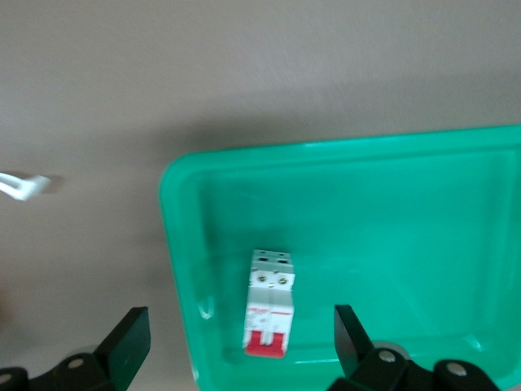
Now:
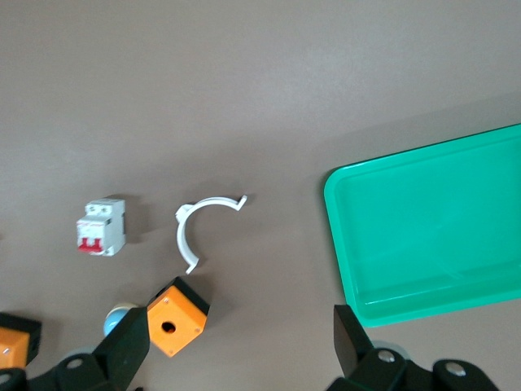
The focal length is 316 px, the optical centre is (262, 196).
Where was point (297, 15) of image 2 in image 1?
out of view
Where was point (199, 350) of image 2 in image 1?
out of view
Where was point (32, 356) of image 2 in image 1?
out of view
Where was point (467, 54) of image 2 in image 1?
out of view
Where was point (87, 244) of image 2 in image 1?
out of view
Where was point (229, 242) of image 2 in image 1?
[22, 246]
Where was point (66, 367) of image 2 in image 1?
on the gripper
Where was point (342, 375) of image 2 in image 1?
on the gripper
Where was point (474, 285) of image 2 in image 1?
hidden
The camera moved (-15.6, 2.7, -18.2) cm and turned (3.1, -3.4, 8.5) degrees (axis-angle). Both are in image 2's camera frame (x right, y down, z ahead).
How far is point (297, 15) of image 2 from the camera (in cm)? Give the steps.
Same point in image 1: out of view, so can't triangulate
Depth ≈ 41.7 cm
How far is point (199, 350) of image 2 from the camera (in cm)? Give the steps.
Same point in image 1: out of view, so can't triangulate
Depth ≈ 55.0 cm
